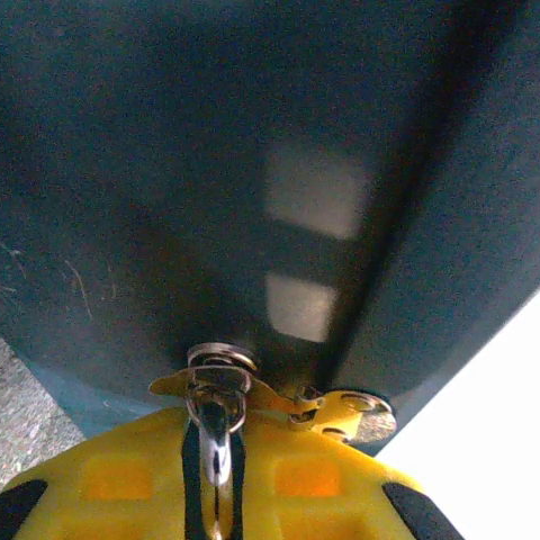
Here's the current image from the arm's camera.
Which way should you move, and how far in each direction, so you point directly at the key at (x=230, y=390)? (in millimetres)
right 2, then up 25

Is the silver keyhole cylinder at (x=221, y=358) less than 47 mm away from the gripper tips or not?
Yes

